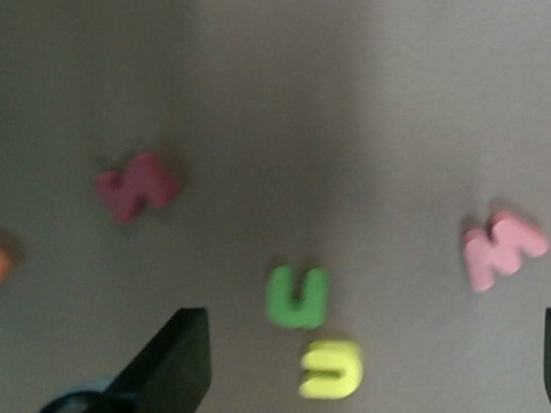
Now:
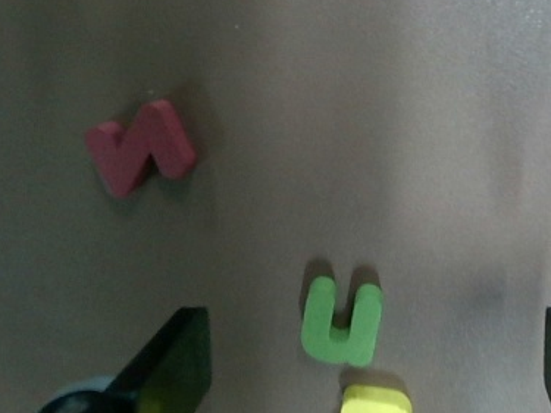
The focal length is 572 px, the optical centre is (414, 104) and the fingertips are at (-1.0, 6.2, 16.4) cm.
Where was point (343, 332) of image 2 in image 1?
[299, 305]
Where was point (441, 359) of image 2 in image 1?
[376, 317]
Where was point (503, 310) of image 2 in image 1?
[418, 278]
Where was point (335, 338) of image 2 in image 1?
[293, 310]
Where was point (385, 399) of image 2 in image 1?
[336, 349]
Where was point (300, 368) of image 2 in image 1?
[268, 333]
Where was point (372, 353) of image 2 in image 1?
[323, 317]
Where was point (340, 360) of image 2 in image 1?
[298, 325]
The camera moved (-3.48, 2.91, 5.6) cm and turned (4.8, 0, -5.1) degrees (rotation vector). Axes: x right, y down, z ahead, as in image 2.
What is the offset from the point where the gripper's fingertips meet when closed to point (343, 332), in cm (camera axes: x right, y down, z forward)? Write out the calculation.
Same point in image 1: (299, 305)
Lens distortion: small
Without the rotation = (299, 305) rotated by (-4.8, 0, 5.1) degrees = (275, 349)
Parallax in x = 275 - 343 = -68 px
Pixels from centre = 275 - 414 = -139 px
Depth = (focal length * move right - pixels from centre * move ahead) / parallax = (572 * (-3.48) - (-139) * 5.6) / (-68) = (-1990.56 - (-778.4)) / (-68) = -1212.16 / (-68) = 17.8 cm
Right of the camera = (x - centre x) * depth / focal length = (343 - 414) * 17.8 / 572 = -2.2 cm
Down from the camera = (y - centre y) * depth / focal length = (332 - 104) * 17.8 / 572 = 7.1 cm
Offset = (right, down, depth) - fingertips = (-2.2, 7.1, 17.8) - (-1.0, 6.2, 16.4) = (-1.2, 0.9, 1.4) cm
Would the fingertips close on that exact spot? maybe
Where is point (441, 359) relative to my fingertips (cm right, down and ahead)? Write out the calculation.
Same point in image 1: (376, 317)
Lens distortion: small
Without the rotation = (376, 317) rotated by (-4.8, 0, 5.1) degrees = (353, 369)
Parallax in x = 353 - 441 = -88 px
Pixels from centre = 353 - 414 = -61 px
Depth = (focal length * move right - pixels from centre * move ahead) / parallax = (572 * (-3.48) - (-61) * 5.6) / (-88) = (-1990.56 - (-341.6)) / (-88) = -1648.96 / (-88) = 18.7 cm
Right of the camera = (x - centre x) * depth / focal length = (441 - 414) * 18.7 / 572 = 0.9 cm
Down from the camera = (y - centre y) * depth / focal length = (359 - 104) * 18.7 / 572 = 8.3 cm
Offset = (right, down, depth) - fingertips = (0.9, 8.3, 18.7) - (-1.0, 6.2, 16.4) = (1.9, 2.1, 2.3) cm
Would the fingertips close on that exact spot? no
